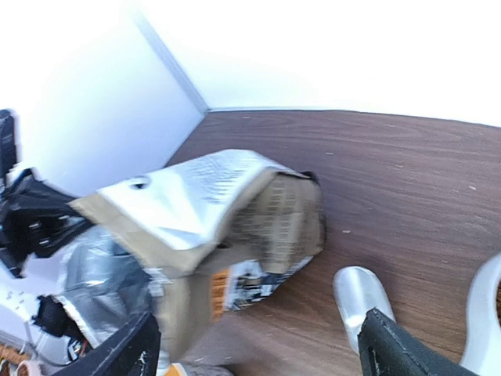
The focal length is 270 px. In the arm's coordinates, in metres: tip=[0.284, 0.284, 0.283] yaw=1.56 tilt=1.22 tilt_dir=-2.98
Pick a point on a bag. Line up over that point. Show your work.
Bag: at (203, 211)
Going straight down, the gripper lands at: (350, 364)
Offset right in the picture ≈ -0.064 m
Offset up in the picture ≈ 0.107 m
Picture right, in the arm's axes = (cos(yaw), sin(yaw)) = (cos(1.56), sin(1.56)) = (0.011, 1.000)
Picture up, in the arm's axes = (-sin(yaw), cos(yaw)) = (-1.000, 0.011)
Move = offset right · picture right + offset up · picture up = -0.064 · (0.011, 1.000) + 0.107 · (-1.000, 0.011) = (-0.108, -0.063) m
Goal = tip + move = (0.284, 0.284) + (-0.108, -0.063) = (0.176, 0.221) m
Length of the move = √((-0.108)² + (-0.063)²) = 0.125 m
Lined up to begin with (within 0.02 m)? 0.125 ≥ 0.02, so no
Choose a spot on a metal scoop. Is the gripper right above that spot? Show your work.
Metal scoop: at (358, 296)
Going straight down, the gripper lands at: (350, 364)
Offset right in the picture ≈ 0.029 m
Offset up in the picture ≈ 0.073 m
Picture right, in the arm's axes = (cos(yaw), sin(yaw)) = (cos(1.56), sin(1.56)) = (0.011, 1.000)
Picture up, in the arm's axes = (-sin(yaw), cos(yaw)) = (-1.000, 0.011)
Move = offset right · picture right + offset up · picture up = 0.029 · (0.011, 1.000) + 0.073 · (-1.000, 0.011) = (-0.073, 0.030) m
Goal = tip + move = (0.284, 0.284) + (-0.073, 0.030) = (0.211, 0.314) m
Length of the move = √((-0.073)² + 0.030²) = 0.079 m
Lined up (within 0.02 m)? 0.079 ≥ 0.02, so no
